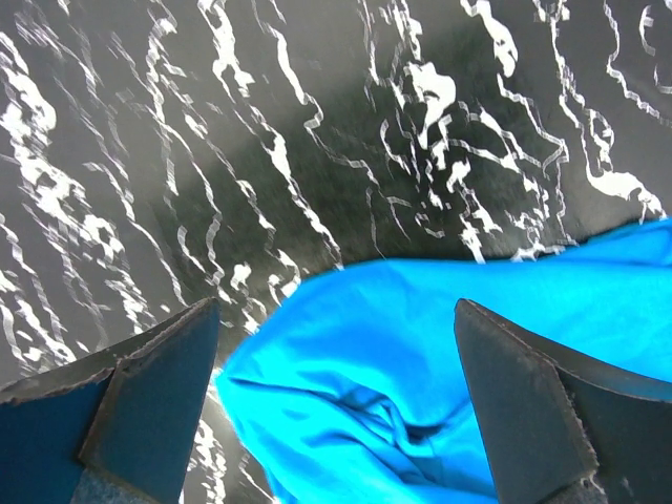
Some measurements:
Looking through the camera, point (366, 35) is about 30 centimeters away.
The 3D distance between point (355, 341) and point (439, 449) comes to 10 centimeters.
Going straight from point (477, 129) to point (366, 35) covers 11 centimeters.
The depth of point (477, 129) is 29 centimeters.
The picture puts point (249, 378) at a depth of 28 centimeters.
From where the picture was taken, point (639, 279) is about 26 centimeters away.
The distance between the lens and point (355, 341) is 28 centimeters.
